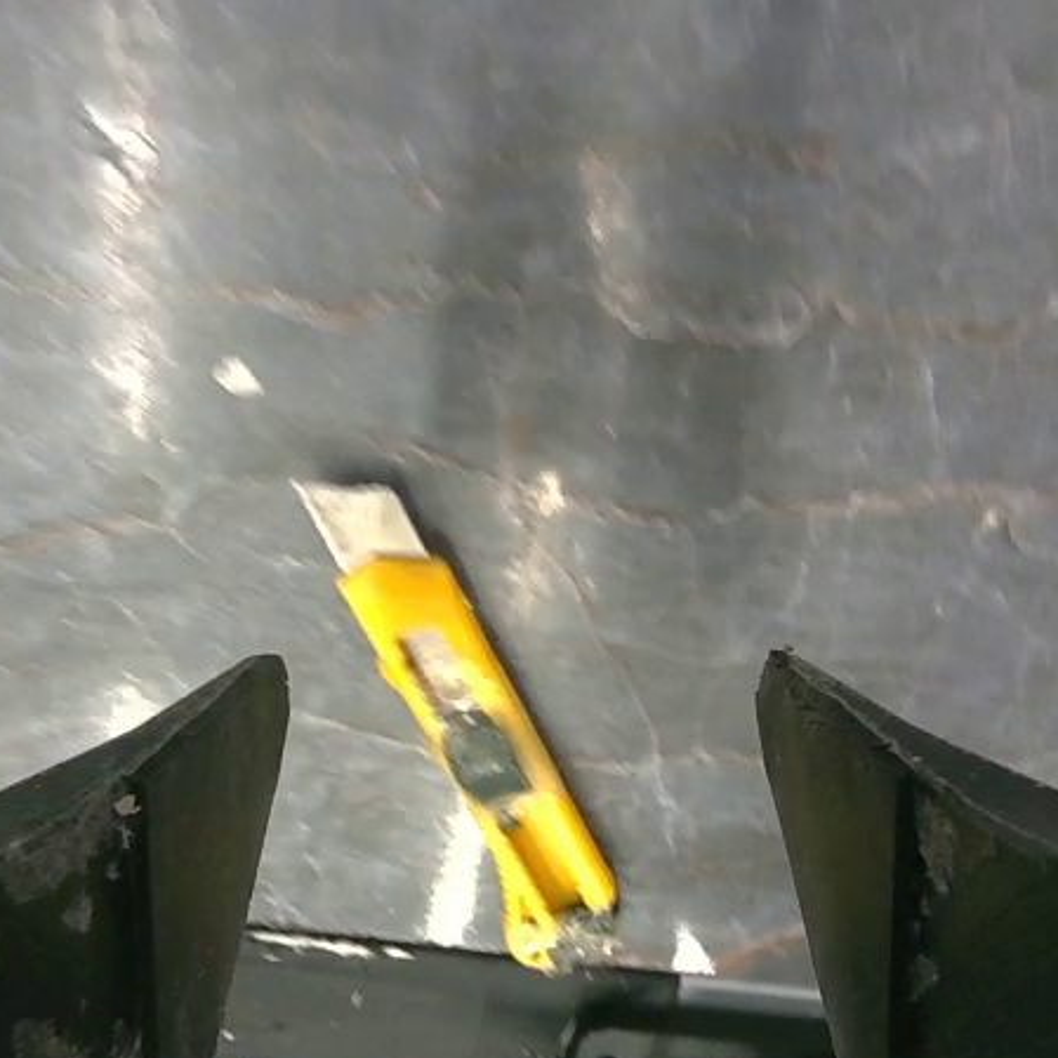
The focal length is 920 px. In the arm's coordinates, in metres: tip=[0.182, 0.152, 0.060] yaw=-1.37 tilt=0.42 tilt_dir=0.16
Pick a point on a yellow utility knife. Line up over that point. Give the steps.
Yellow utility knife: at (408, 602)
Going straight down, the gripper lands at: (515, 546)
Offset right in the image ~ -0.021 m
Offset up in the image ~ -0.008 m
Image right, in the arm's axes = (cos(yaw), sin(yaw)) = (cos(-1.37), sin(-1.37)) = (0.199, -0.980)
Image up, in the arm's axes = (-sin(yaw), cos(yaw)) = (0.980, 0.199)
Move = offset right * image right + offset up * image up = -0.021 * (0.199, -0.980) + (-0.008) * (0.980, 0.199) = (-0.012, 0.019) m
Target = tip + move = (0.182, 0.152) + (-0.012, 0.019) = (0.170, 0.171) m
Length of the move = sqrt((-0.012)**2 + 0.019**2) = 0.022 m
Lined up before the move (within 0.02 m)? 0.022 >= 0.02, so no
